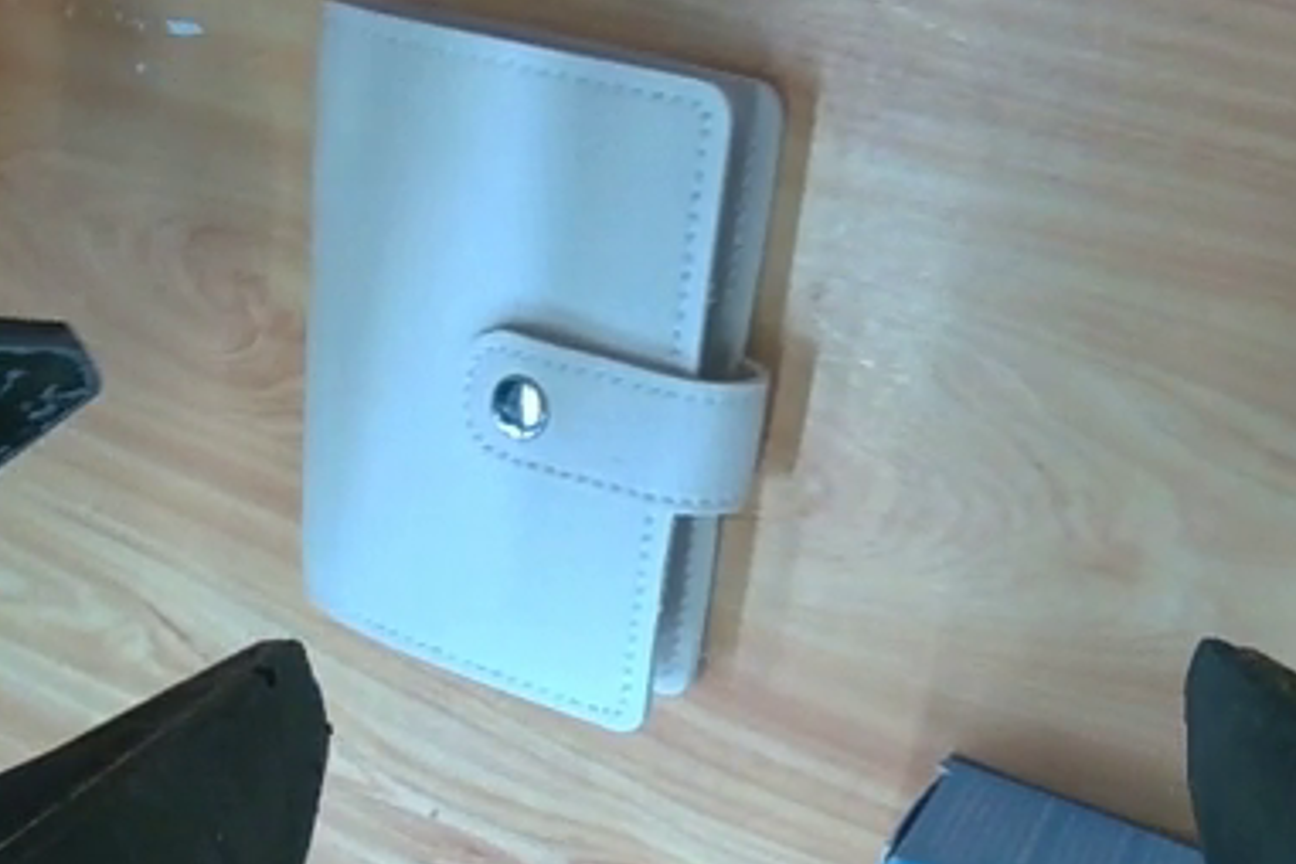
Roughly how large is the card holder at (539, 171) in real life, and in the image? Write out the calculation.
True span: about 10.5 cm
Opposite edges: (517, 696), (552, 41)
Span in pixels = sqrt((552 - 517)^2 + (696 - 41)^2) = 656 px
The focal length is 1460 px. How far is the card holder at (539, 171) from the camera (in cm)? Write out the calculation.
Distance = focal length * true span / span in pixels = 1460 * 10.5 / 656 = 23.4 cm
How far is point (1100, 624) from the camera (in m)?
0.220
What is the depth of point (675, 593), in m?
0.235
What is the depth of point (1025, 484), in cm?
21.8
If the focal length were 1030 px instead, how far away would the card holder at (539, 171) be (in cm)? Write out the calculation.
Distance = focal length * true span / span in pixels = 1030 * 10.5 / 656 = 16.5 cm
